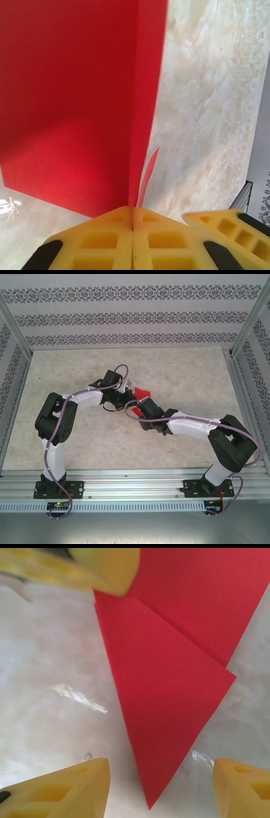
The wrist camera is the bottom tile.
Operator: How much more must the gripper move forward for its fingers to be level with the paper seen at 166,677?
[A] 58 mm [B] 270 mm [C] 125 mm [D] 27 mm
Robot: [A]
